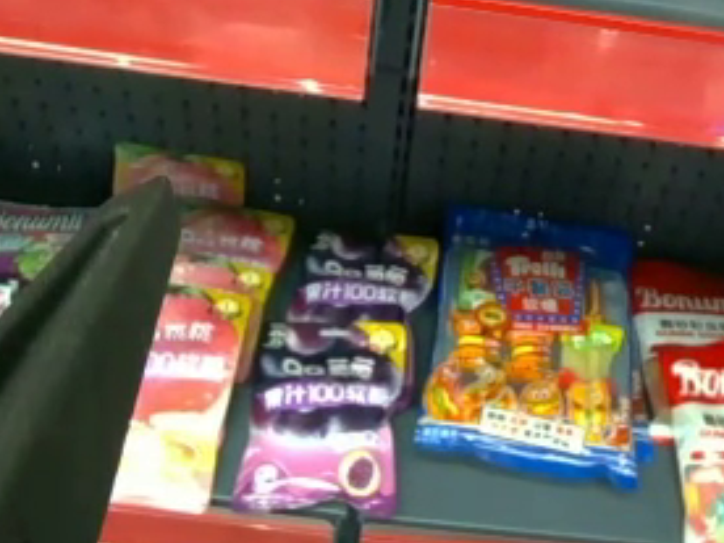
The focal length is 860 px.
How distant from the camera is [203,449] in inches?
24.29

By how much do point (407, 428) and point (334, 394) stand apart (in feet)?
0.196

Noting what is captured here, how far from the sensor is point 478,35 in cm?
28.5

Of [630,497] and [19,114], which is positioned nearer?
[630,497]

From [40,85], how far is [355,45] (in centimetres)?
53.0

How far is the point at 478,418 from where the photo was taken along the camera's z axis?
0.617m

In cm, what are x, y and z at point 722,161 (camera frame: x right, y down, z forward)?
(30.6, -9.3, 69.7)

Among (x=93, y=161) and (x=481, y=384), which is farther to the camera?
(x=93, y=161)

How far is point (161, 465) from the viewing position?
2.005ft

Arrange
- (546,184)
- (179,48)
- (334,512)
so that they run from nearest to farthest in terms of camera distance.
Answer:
(179,48)
(334,512)
(546,184)

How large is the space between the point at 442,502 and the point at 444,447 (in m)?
0.038

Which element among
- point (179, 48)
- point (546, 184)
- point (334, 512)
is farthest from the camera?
point (546, 184)

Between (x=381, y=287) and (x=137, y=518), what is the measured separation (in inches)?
9.90

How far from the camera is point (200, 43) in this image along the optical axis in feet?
0.980

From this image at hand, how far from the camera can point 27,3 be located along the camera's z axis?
0.990 feet

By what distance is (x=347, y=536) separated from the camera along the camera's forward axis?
605 millimetres

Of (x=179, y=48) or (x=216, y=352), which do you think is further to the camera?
(x=216, y=352)

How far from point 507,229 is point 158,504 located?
350 mm

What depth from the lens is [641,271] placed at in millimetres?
754

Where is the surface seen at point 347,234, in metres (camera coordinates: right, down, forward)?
(-0.010, -0.032, 0.754)

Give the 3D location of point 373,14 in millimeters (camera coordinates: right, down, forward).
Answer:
(5, -87, 290)

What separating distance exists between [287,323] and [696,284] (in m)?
0.357

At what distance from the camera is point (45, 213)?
2.571 ft
